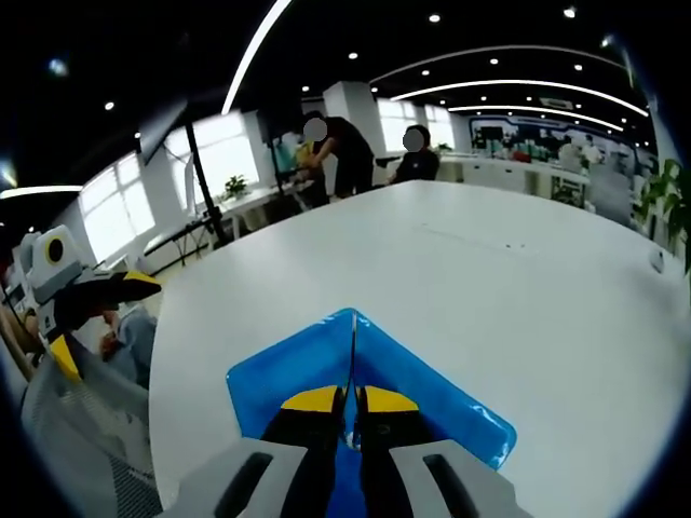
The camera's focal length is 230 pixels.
Is the spot at pixel (180, 395) out past 3 inches from the camera? Yes or no?
Yes
I need the actual distance from the spot at pixel (497, 438) to the spot at pixel (351, 316), not the on-screen one. In inches, please. Roughly is fine. Reply in plain English.
Estimated: 6 inches.
Work out how far the spot at pixel (382, 239) is from the camera's viewpoint. In inches, please. Roughly is fine. Reply in plain English.
18 inches, roughly.
Between the spot at pixel (309, 272) and the spot at pixel (221, 324), how far is it? In inches, please. Roughly is fine. Reply in plain English.
~7 inches
How much farther away does the spot at pixel (309, 272) sit than the spot at pixel (221, 324)? In inches, please. Roughly is fine. Reply in plain English.
Looks like 4 inches.
What's the z-distance of the spot at pixel (351, 316) from the camera? In inches, please. Roughly is fine. Reply in plain English.
I'd estimate 8 inches.
Identify whichever of the spot at pixel (311, 203) and the spot at pixel (497, 438) lies farther from the camera. Reply in plain English.
The spot at pixel (311, 203) is farther.
how far the spot at pixel (180, 395) from the spot at pixel (382, 239)
In inches, please. Roughly is fine. Reply in plain English.
That's roughly 17 inches.
